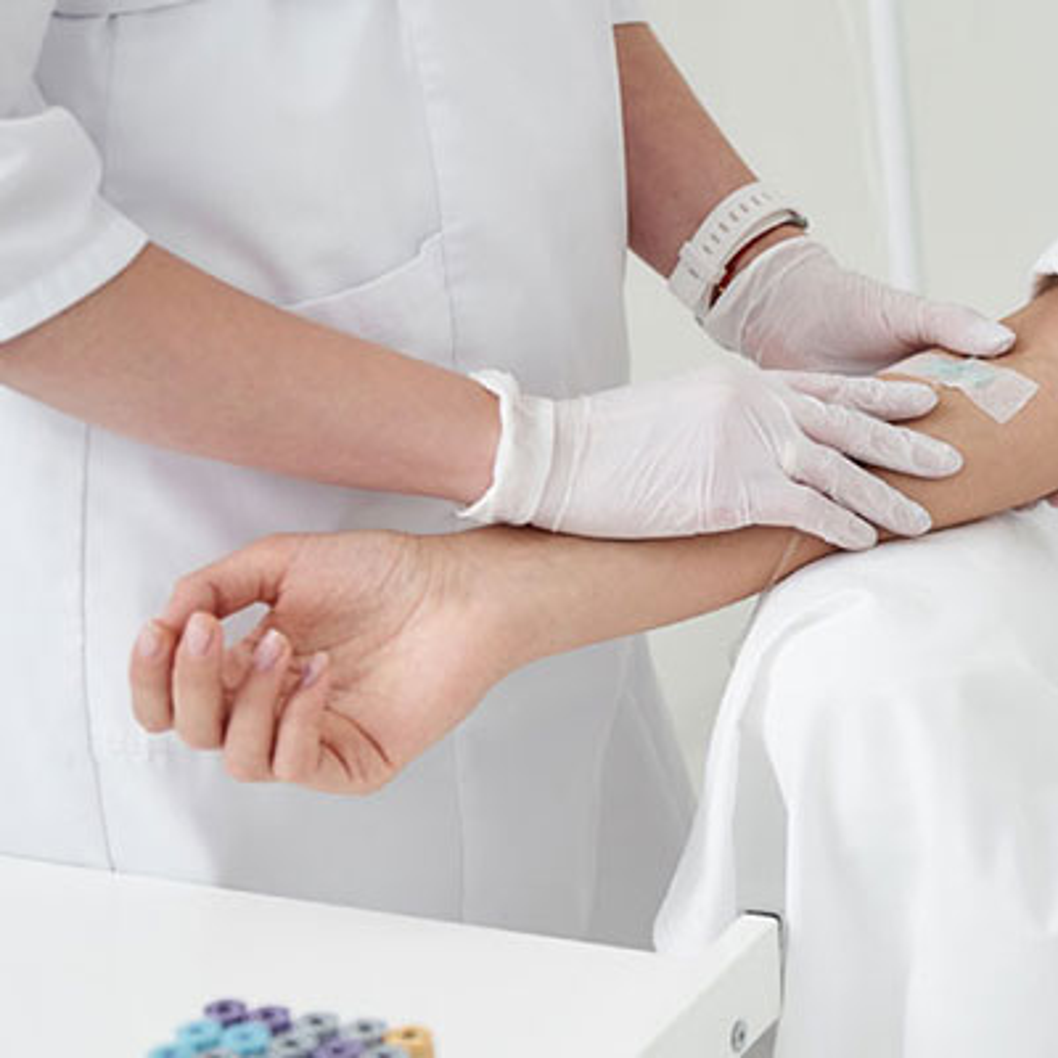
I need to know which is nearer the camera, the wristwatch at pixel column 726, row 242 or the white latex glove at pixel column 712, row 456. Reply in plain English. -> Of the wristwatch at pixel column 726, row 242 and the white latex glove at pixel column 712, row 456, nearest the camera position is the white latex glove.
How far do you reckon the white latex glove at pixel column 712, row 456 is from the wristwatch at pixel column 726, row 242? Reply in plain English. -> The white latex glove at pixel column 712, row 456 and the wristwatch at pixel column 726, row 242 are 26.4 centimetres apart.
